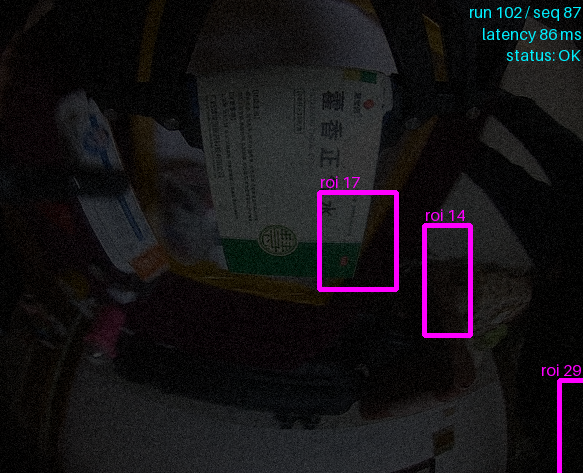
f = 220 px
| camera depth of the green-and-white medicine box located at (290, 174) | 8.5 cm |
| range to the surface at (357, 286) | 31.3 cm |
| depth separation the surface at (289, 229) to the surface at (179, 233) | 10.4 cm |
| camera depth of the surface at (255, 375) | 120.3 cm |
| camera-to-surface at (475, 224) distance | 113.7 cm |
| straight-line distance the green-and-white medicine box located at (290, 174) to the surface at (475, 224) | 162.3 cm |
